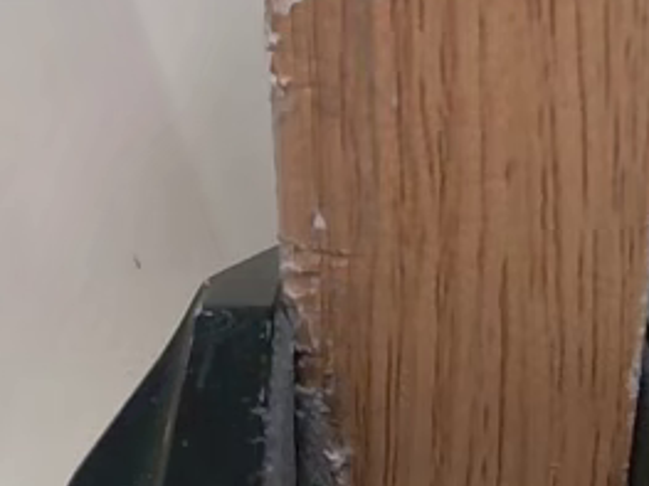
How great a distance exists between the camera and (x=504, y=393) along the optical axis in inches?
2.87

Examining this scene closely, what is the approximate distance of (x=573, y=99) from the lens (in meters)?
0.066

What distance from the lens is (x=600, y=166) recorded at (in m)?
0.067

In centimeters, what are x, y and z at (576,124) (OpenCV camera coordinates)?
(1.7, -0.8, 6.7)

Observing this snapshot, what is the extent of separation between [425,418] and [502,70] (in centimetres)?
2.7

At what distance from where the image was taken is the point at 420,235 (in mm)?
70

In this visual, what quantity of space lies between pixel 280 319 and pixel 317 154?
0.015 metres

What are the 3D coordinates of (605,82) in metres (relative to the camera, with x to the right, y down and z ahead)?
(0.019, -0.011, 0.066)

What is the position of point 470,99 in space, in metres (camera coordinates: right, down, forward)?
(0.010, -0.010, 0.067)

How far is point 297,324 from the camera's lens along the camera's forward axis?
7.6cm

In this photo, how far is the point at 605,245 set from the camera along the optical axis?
6.8cm

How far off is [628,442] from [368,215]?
2.6 cm

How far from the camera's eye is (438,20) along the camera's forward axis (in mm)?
66

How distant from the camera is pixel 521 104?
0.219ft

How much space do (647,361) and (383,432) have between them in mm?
21

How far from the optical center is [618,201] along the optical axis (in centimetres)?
6.8
